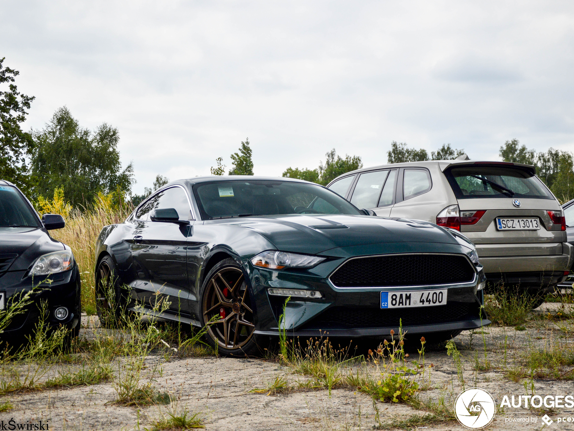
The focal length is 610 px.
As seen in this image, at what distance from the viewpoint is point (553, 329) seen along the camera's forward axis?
19.4 ft

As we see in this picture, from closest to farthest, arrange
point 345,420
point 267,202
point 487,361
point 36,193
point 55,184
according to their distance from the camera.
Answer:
point 345,420
point 487,361
point 267,202
point 36,193
point 55,184

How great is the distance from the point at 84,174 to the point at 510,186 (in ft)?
203

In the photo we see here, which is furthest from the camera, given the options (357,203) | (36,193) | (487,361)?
(36,193)

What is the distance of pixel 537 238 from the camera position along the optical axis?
22.3 feet

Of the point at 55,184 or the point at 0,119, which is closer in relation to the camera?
the point at 0,119

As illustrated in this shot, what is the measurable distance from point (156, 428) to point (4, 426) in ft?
2.34

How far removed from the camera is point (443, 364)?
4287 mm

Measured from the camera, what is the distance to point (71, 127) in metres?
66.1

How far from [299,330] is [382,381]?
979mm

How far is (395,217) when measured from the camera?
17.9ft

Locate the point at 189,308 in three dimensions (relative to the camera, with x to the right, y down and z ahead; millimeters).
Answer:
(-841, 801, 5242)

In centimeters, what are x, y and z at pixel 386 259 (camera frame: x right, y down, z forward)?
(72, 32, 441)

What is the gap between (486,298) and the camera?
718 cm

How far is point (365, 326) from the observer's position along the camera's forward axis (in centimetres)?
434

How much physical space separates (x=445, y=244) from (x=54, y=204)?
15334mm

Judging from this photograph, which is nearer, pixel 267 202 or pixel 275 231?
pixel 275 231

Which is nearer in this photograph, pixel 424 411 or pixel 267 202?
pixel 424 411

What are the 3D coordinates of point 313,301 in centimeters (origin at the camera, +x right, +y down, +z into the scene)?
(19, 60, 426)

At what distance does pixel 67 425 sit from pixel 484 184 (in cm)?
534

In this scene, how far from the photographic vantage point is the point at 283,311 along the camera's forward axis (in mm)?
4250

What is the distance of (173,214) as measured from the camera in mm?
5467

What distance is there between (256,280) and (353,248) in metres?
0.74
